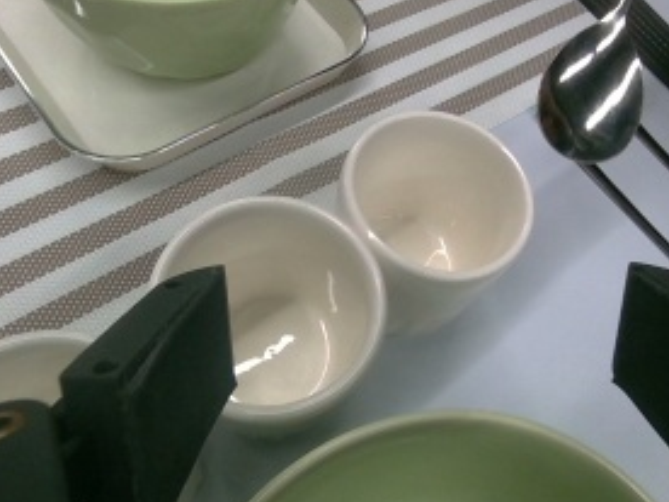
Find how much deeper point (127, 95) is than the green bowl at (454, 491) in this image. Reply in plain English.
The additional distance from the camera to point (127, 95), beyond the green bowl at (454, 491), is 10.4 centimetres.
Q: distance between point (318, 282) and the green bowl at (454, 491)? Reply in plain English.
Point (318, 282) and the green bowl at (454, 491) sit about 7.9 centimetres from each other.
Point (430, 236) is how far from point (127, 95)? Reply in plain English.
The segment joining point (127, 95) and point (430, 236) has a length of 14.9 centimetres.
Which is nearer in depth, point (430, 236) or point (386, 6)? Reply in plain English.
Looking at point (430, 236) and point (386, 6), what sits nearer the lens is point (430, 236).
